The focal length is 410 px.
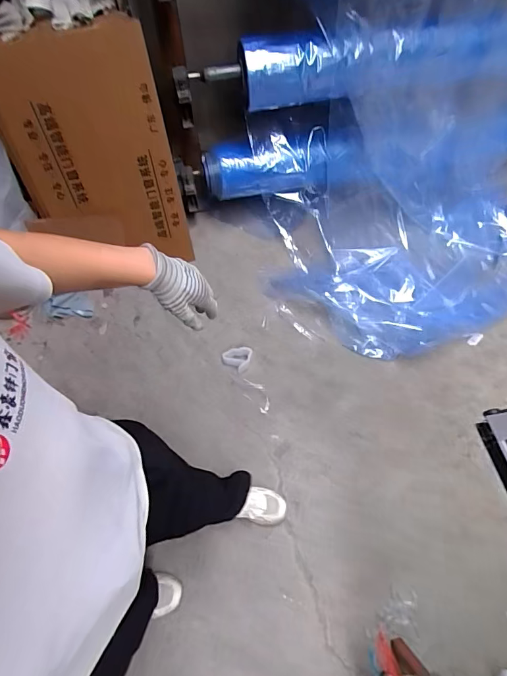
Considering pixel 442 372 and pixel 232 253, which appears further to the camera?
pixel 232 253

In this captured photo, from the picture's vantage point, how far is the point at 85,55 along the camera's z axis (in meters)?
1.153

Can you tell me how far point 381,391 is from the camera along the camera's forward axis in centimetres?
151.4

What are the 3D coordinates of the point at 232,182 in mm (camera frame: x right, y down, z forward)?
(-91, -668, 1680)

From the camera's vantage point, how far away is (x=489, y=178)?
1.885 metres

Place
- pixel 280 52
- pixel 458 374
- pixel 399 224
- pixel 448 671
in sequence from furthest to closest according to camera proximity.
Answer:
pixel 399 224
pixel 458 374
pixel 280 52
pixel 448 671

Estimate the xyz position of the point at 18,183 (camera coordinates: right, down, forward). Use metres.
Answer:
(-0.867, -0.570, 1.433)

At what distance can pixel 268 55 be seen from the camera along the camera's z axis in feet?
4.264

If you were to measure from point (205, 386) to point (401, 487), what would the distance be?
29.01 inches

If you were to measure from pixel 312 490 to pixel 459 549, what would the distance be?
442 mm

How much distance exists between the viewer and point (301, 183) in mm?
1679

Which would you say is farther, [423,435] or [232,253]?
[232,253]

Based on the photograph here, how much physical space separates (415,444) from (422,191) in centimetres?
107.7

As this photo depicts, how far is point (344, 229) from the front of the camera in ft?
5.767

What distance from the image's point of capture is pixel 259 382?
60.76 inches

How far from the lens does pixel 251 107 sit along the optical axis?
4.559 feet

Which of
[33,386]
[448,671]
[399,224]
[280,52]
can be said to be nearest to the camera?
[33,386]

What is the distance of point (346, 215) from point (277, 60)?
2.217 feet

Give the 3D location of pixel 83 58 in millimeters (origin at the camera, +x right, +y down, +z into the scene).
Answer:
(-518, -854, 1159)

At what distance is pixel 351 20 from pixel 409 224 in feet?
2.849

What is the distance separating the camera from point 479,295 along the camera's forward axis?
5.541 feet

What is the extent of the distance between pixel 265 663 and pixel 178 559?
0.346m

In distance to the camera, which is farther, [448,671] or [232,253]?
[232,253]
